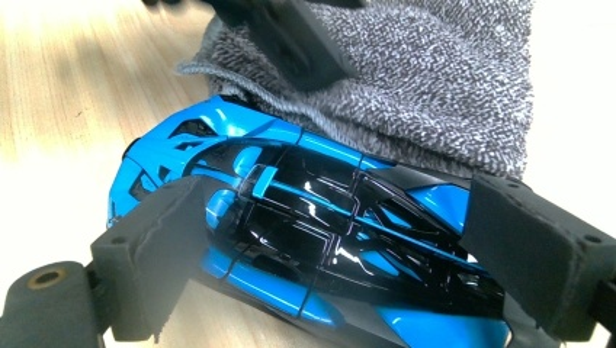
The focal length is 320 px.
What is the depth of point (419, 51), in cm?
14.2
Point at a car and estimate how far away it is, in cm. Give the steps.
Location: (334, 221)
Opposite edges: (121, 163), (503, 295)
Size in pixels = sqrt((503 - 121)**2 + (295 - 163)**2) = 404 px
Real size ~ 11.8 cm
Distance from the camera = focal length * real size / size in pixels = 320 * 11.8 / 404 = 9.3 cm
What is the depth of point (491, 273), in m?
0.074
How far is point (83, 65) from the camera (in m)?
0.168
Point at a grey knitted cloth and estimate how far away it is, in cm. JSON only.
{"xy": [433, 109], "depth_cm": 13.1}
